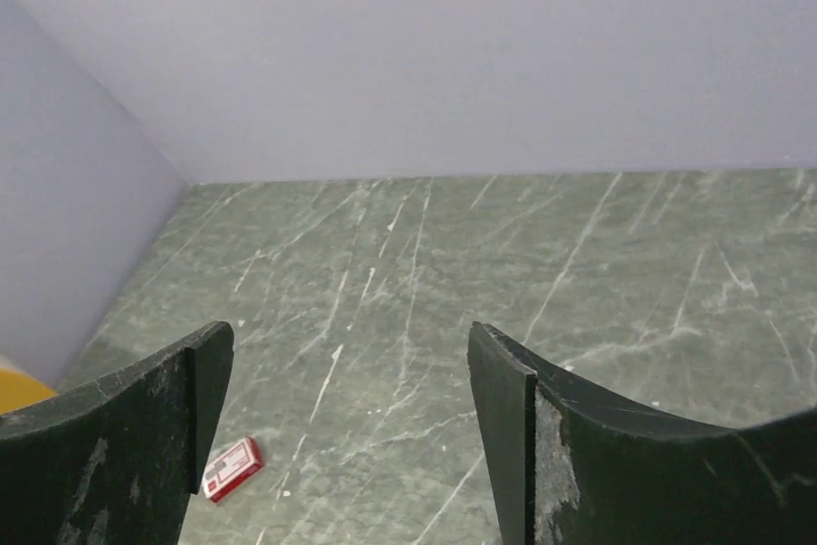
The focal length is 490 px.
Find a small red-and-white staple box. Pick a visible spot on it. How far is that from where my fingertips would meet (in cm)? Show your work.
Where the fingertips would meet: at (349, 332), depth ≈ 14.9 cm
Small red-and-white staple box: at (234, 466), depth ≈ 55.6 cm
Ahead = object depth − fingertip depth = 55.6 − 14.9 = 40.7 cm
Right of the fingertips ≈ -14.6 cm
Down from the fingertips ≈ 20.3 cm
Straight-line distance = √(ahead² + right² + down²) = √(40.7² + (-14.6)² + 20.3²) = 47.8 cm
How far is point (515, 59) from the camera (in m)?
0.507
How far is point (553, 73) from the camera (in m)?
0.504
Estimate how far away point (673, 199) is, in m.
0.524
